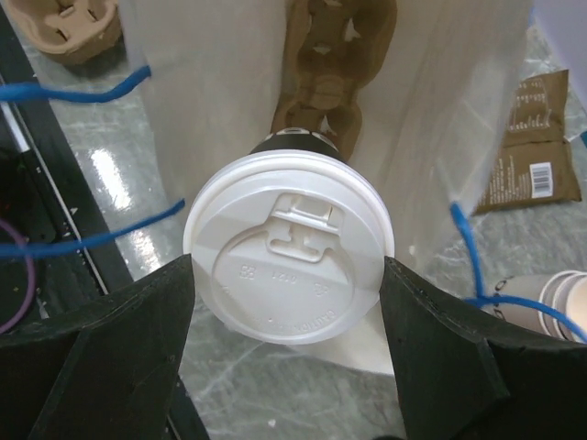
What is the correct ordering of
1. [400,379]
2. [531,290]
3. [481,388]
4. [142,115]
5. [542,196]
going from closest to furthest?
[481,388]
[400,379]
[531,290]
[142,115]
[542,196]

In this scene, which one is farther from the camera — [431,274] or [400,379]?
[431,274]

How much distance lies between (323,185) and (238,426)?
0.418 m

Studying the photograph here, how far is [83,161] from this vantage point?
450 mm

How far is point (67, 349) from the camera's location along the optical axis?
0.066 metres

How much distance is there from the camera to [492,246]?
0.514 m

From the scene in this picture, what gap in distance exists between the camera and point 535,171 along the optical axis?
0.500m

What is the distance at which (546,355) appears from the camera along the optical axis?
0.046 metres

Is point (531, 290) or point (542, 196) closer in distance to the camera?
point (531, 290)

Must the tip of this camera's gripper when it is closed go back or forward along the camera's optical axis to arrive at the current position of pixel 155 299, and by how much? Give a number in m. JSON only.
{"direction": "back", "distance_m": 0.045}

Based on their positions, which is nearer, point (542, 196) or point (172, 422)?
point (172, 422)

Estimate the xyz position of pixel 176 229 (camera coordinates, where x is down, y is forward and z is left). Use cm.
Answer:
(1.5, 45.6, 15.7)

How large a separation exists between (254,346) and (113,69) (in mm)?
403

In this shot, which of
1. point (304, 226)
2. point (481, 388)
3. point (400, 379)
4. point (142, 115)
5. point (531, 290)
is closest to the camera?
point (481, 388)

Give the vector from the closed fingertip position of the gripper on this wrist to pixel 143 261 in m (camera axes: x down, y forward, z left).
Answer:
(0.036, 0.297, 0.190)

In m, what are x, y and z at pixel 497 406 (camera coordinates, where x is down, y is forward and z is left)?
(0.032, 0.061, -0.034)

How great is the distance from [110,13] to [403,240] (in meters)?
0.413

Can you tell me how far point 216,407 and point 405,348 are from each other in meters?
0.405

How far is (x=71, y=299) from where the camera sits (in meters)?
0.427

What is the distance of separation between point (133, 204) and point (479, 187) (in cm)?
40.4

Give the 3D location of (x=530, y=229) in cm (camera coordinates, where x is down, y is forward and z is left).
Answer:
(1.7, 52.5, -33.7)

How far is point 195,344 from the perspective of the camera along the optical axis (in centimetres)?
44.4

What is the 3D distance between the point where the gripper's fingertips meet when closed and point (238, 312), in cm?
3.1

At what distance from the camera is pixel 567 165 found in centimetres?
51.7

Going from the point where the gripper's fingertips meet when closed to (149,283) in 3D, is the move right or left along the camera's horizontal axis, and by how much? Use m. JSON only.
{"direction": "left", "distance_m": 0.040}

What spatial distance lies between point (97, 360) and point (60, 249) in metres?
0.435

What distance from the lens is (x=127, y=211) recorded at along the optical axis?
0.451 metres
